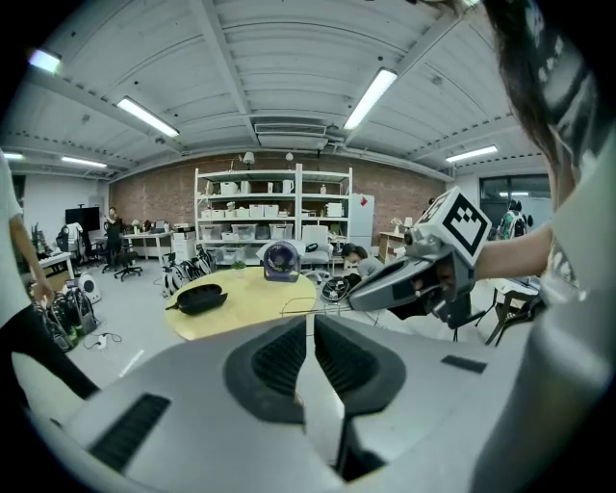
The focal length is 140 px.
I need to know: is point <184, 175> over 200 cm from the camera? Yes.
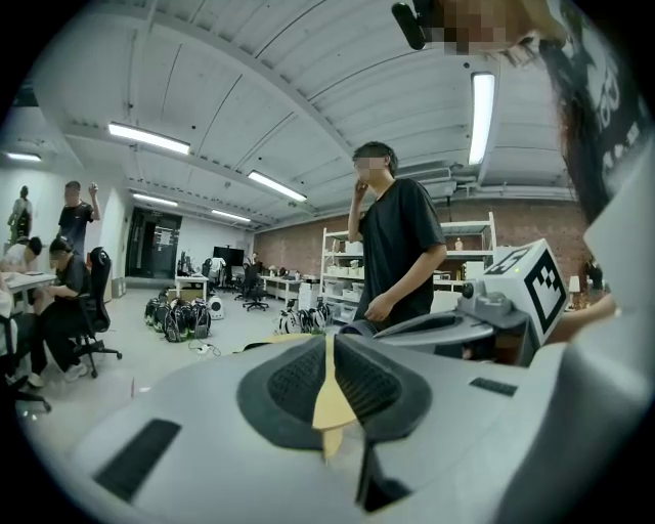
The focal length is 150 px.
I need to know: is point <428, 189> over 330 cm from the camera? No.
